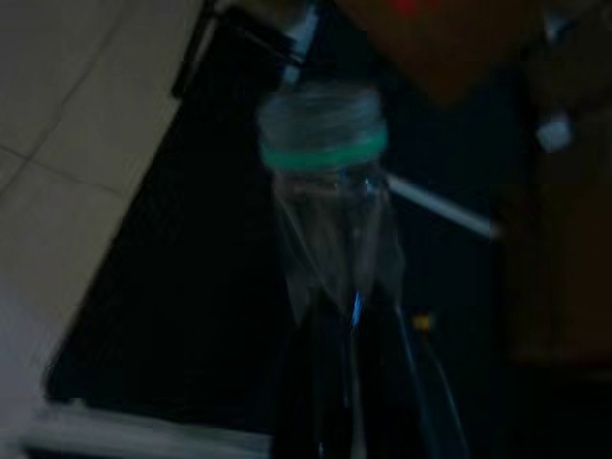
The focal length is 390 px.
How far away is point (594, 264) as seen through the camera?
816 millimetres

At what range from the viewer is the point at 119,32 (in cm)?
80.2

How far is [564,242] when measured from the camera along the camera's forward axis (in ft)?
2.914

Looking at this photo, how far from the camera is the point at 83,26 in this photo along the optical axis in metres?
0.782

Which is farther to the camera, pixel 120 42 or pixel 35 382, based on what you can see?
pixel 120 42

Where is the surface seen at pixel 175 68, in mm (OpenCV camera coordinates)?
(-284, -344, 818)

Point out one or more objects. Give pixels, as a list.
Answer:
- green neck ring (323,151)

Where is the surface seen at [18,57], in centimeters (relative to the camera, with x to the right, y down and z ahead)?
(-55.2, -32.9, 73.3)

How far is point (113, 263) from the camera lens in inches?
25.24

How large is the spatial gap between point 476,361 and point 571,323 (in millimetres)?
216

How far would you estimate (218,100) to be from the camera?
2.692 feet

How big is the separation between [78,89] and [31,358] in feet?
1.618

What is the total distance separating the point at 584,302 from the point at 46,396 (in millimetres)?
996

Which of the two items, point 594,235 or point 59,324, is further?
point 594,235

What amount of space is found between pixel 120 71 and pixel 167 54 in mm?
109

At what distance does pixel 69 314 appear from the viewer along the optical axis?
59.4 cm

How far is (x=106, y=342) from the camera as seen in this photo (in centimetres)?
60.0
